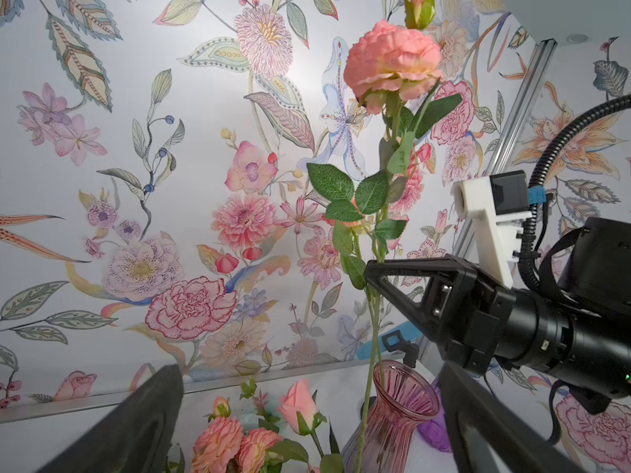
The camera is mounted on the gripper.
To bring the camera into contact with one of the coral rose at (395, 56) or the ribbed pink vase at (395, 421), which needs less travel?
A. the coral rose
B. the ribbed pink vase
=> A. the coral rose
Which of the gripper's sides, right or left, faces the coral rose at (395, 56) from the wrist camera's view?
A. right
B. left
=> A. right
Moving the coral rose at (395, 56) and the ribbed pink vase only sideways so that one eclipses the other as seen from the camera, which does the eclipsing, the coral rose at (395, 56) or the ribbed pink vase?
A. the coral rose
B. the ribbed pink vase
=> A. the coral rose
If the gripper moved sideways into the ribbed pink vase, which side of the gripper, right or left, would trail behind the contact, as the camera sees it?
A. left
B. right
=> A. left
